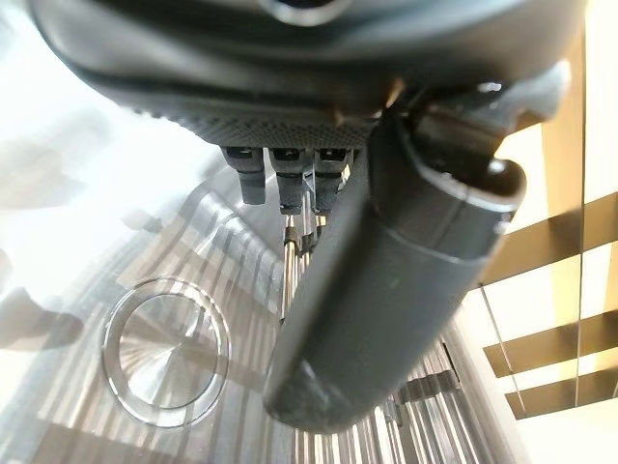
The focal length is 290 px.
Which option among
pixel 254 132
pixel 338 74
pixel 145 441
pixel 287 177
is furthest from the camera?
pixel 145 441

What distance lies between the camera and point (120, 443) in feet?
0.711

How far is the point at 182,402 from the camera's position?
0.267m

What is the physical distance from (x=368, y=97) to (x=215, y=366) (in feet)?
1.065

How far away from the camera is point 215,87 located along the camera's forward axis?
5.1 cm

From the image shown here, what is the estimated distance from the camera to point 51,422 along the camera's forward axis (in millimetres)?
189

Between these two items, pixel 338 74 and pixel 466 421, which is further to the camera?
pixel 466 421

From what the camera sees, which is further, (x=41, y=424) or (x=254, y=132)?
(x=41, y=424)

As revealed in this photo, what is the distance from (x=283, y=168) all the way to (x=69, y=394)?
0.218 metres

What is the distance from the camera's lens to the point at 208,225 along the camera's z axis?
0.395m

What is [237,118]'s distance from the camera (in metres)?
0.061

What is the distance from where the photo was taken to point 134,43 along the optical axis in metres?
0.045

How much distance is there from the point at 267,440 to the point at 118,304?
212 millimetres

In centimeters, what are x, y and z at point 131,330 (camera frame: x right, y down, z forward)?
(-16.4, 7.1, 25.9)

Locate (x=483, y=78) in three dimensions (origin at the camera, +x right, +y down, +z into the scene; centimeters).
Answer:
(2.6, -2.7, 4.6)

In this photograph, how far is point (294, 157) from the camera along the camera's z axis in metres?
0.127

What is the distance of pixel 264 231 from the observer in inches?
18.53

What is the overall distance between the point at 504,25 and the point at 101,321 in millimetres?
301

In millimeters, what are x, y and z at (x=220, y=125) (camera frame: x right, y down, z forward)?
(-22, -27, 65)

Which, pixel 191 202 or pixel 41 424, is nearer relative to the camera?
pixel 41 424

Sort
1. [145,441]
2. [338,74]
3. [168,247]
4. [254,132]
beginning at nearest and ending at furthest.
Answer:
1. [338,74]
2. [254,132]
3. [145,441]
4. [168,247]

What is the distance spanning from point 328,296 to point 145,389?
0.855ft

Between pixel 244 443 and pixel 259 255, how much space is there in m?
0.251
